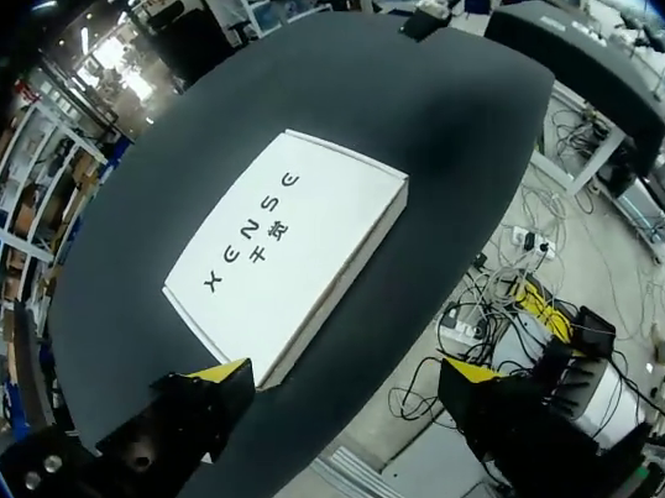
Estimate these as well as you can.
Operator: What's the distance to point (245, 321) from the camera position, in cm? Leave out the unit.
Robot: 18.0
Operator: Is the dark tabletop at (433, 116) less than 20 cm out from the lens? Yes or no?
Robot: no
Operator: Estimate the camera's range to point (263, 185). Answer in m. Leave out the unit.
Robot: 0.223
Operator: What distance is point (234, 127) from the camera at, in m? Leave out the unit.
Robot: 0.348
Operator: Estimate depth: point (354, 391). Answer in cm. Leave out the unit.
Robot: 18.4
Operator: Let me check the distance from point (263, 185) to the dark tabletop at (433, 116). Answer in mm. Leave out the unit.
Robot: 213
